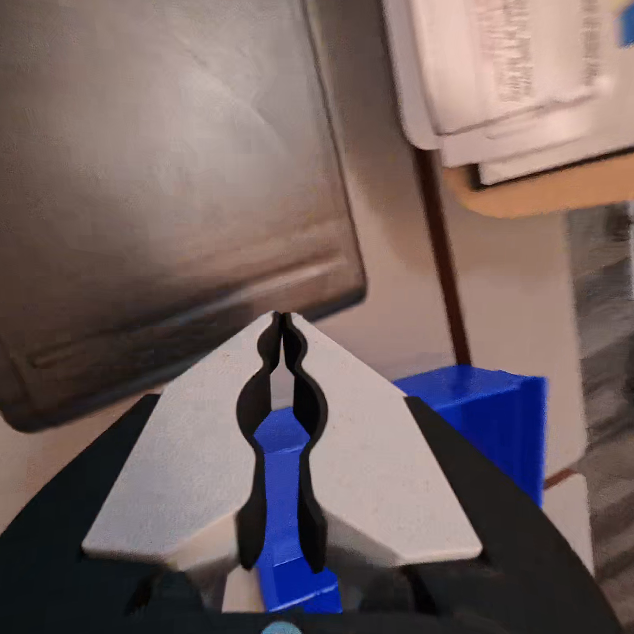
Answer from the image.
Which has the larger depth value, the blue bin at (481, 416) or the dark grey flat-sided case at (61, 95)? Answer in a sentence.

The blue bin, it's more distant.

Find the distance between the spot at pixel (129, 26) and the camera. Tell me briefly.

Looks like 147mm.

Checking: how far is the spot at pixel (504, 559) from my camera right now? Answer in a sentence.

It's roughly 63mm from the lens.

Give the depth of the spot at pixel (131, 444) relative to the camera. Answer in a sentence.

It's 77mm away.

